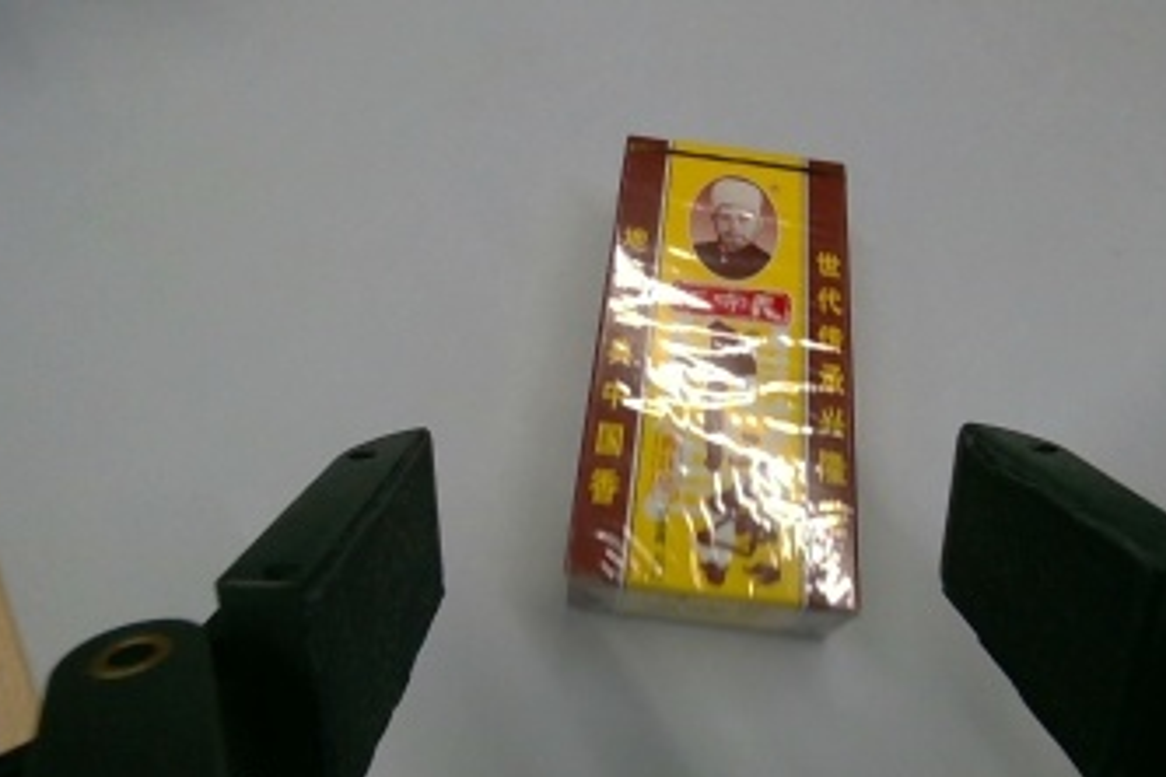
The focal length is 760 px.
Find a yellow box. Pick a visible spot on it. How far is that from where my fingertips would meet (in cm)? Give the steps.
Where the fingertips would meet: at (689, 463), depth ≈ 11.2 cm
Yellow box: at (719, 386), depth ≈ 16.7 cm
Ahead = object depth - fingertip depth = 16.7 - 11.2 = 5.5 cm
Right of the fingertips ≈ 1.1 cm
Down from the fingertips ≈ -1.4 cm
Total distance = sqrt(ahead^2 + right^2 + down^2) = sqrt(5.5^2 + 1.1^2 + (-1.4)^2) = 5.8 cm
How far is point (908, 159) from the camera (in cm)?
23.6
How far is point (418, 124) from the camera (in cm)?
22.7
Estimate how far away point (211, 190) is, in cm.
21.0
